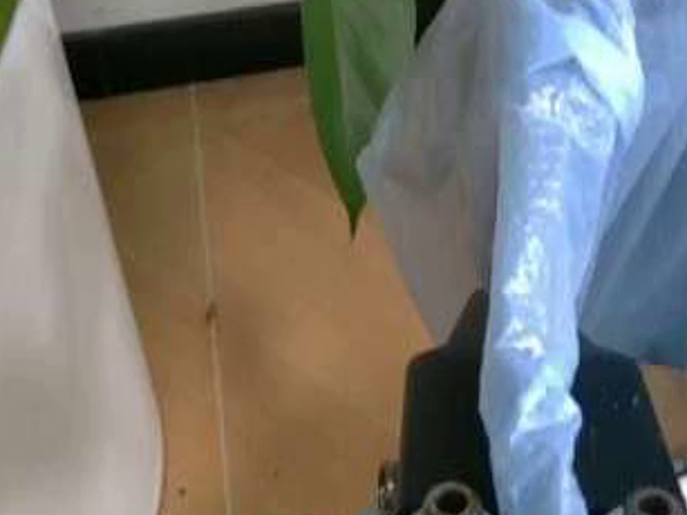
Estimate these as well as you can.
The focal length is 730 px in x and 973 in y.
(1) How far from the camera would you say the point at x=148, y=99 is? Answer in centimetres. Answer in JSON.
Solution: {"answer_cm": 84.2}
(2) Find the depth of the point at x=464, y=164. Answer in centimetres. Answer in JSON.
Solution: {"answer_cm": 14.1}
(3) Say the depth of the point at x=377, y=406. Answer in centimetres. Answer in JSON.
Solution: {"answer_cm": 61.5}
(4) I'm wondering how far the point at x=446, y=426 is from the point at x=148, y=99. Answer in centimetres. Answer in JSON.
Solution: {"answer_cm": 77.6}
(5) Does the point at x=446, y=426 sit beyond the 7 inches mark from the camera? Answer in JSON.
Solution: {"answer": false}
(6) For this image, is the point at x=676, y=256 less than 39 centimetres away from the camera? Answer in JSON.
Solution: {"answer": true}
